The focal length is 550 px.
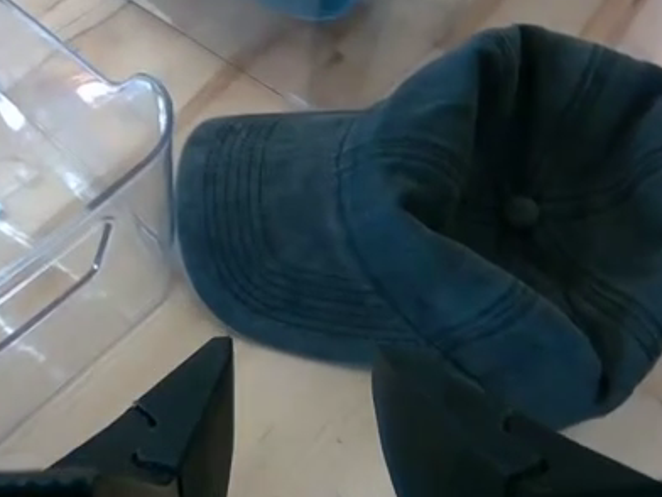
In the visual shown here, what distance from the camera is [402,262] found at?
0.764 ft

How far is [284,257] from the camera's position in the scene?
24.6 centimetres

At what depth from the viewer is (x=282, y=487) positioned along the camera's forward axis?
224mm

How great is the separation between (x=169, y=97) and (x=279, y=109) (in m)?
0.069

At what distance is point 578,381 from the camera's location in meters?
0.228

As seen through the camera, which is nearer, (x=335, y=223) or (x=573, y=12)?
(x=335, y=223)

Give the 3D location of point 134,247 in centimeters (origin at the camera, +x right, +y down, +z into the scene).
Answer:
(-10.3, -0.1, 27.6)

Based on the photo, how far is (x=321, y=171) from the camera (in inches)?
10.13

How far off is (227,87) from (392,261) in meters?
0.178

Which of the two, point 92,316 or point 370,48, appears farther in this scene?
point 370,48

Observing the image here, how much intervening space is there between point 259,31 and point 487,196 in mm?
189

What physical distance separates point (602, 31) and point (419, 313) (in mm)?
281

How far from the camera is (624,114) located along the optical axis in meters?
0.283

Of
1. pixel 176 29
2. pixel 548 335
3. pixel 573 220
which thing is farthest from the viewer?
pixel 176 29

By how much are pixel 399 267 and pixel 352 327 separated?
0.035 m

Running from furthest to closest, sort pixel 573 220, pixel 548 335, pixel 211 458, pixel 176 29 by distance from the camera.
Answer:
pixel 176 29 → pixel 573 220 → pixel 548 335 → pixel 211 458

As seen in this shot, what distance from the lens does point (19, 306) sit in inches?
9.84

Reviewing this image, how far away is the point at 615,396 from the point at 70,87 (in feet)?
1.098

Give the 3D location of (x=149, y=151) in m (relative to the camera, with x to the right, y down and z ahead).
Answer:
(-0.106, -0.057, 0.309)

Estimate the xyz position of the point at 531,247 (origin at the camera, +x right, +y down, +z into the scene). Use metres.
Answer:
(0.099, 0.000, 0.289)

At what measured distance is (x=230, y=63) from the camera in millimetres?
352

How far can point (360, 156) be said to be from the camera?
252 mm

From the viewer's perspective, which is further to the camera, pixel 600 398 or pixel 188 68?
pixel 188 68
